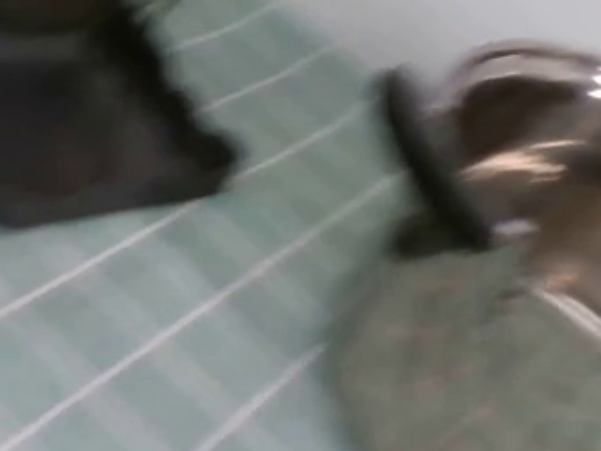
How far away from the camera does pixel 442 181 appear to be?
1.095 ft

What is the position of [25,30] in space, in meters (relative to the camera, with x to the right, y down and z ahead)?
(-0.132, -0.093, 0.510)

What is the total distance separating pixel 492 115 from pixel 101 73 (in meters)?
0.202

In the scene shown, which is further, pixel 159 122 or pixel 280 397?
pixel 159 122

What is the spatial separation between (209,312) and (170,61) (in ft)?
0.536

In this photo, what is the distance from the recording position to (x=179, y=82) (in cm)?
58.7

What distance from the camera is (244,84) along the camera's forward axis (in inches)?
24.02

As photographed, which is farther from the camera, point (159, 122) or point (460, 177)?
point (159, 122)

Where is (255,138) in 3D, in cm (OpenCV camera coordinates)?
(-2.4, -4.7, 57.9)

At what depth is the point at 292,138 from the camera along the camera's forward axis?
1.946 ft

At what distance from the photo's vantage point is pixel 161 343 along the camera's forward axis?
1.477 feet

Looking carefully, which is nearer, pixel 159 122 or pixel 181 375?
pixel 181 375

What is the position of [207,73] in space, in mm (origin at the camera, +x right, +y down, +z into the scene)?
(-52, -86, 603)

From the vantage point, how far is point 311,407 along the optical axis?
463mm

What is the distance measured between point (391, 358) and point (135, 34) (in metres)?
0.244

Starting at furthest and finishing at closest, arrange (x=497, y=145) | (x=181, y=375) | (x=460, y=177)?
(x=497, y=145), (x=181, y=375), (x=460, y=177)

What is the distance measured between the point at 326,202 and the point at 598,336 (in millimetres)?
231

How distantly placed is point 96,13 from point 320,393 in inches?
8.35

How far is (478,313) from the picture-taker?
0.384 meters

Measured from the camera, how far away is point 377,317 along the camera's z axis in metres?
0.431

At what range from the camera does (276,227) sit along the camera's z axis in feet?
1.754

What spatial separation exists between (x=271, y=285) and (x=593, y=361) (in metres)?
0.181

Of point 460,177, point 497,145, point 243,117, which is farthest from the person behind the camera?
point 243,117
